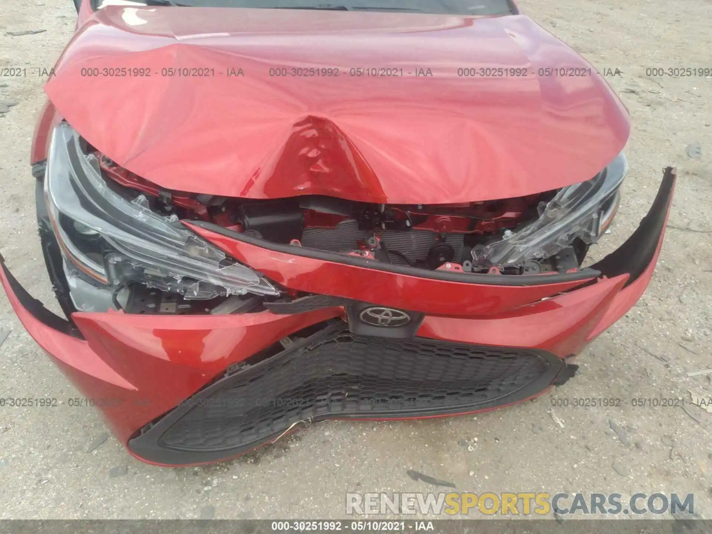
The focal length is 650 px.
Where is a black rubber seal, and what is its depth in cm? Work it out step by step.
Location: (403, 269)
Edge pixels: (192, 223), (599, 275)
Size in the image = sqrt((599 - 192)^2 + (275 - 223)^2) = 410 px
True size ≈ 86.9 cm
Depth = focal length * true size / size in the image = 650 * 86.9 / 410 = 137.8 cm
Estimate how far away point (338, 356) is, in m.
1.644
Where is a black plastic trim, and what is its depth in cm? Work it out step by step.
Location: (188, 456)
Edge pixels: (128, 442), (566, 367)
Size in the image = sqrt((566 - 128)^2 + (442 - 367)^2) = 444 px
True size ≈ 109.6 cm
Depth = focal length * true size / size in the image = 650 * 109.6 / 444 = 160.5 cm
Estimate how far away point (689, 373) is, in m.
2.135
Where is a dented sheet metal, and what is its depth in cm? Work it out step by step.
Location: (336, 104)
Edge pixels: (45, 87), (626, 121)
Size in the image = sqrt((626 - 45)^2 + (121 - 87)^2) = 582 px
True size ≈ 137.4 cm
Depth = focal length * true size / size in the image = 650 * 137.4 / 582 = 153.5 cm
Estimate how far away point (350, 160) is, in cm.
144.8
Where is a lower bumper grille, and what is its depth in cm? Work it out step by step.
Location: (342, 389)
Edge pixels: (132, 442), (560, 360)
Size in the image = sqrt((560 - 132)^2 + (442 - 360)^2) = 436 px
True size ≈ 112.4 cm
Depth = focal length * true size / size in the image = 650 * 112.4 / 436 = 167.6 cm
